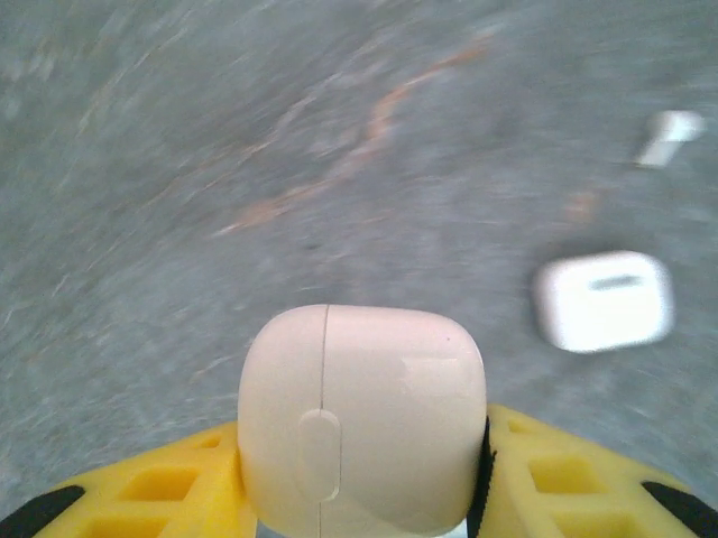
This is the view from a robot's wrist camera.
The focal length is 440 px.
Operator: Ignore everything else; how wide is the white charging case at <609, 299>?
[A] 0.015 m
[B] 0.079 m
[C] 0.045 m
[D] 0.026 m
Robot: [C]
